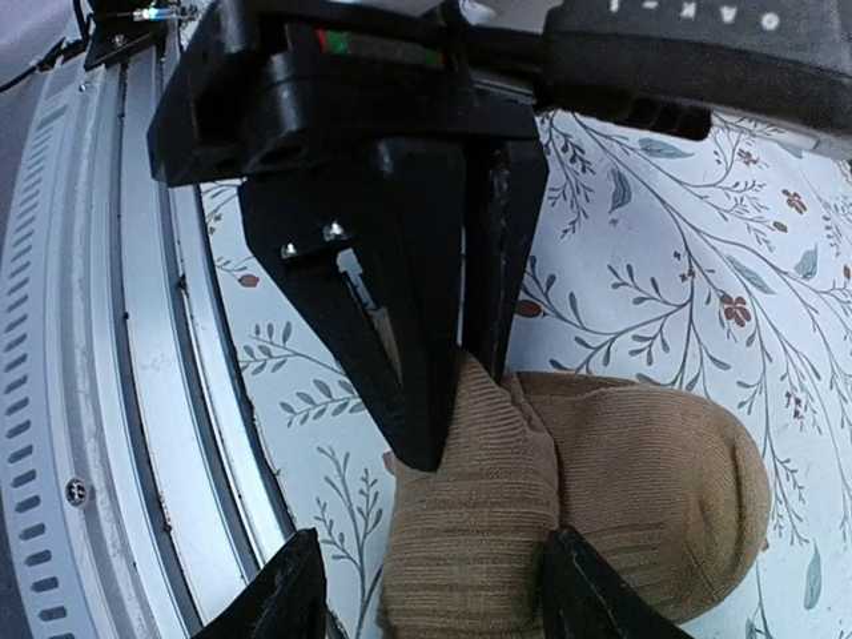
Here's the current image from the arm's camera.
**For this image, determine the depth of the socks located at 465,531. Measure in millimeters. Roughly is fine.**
96 mm

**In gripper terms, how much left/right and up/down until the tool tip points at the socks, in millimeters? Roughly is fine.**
Right 7 mm; up 2 mm

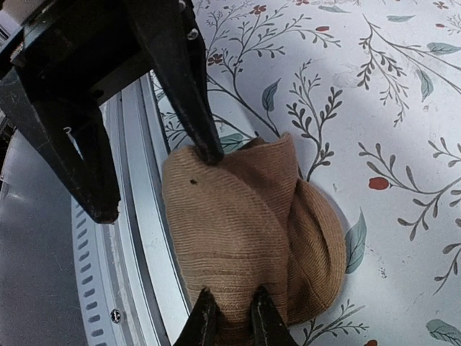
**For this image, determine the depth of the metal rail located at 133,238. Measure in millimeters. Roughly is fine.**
161 mm

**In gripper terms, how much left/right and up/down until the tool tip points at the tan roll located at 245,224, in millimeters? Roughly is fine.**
Right 3 mm; up 36 mm

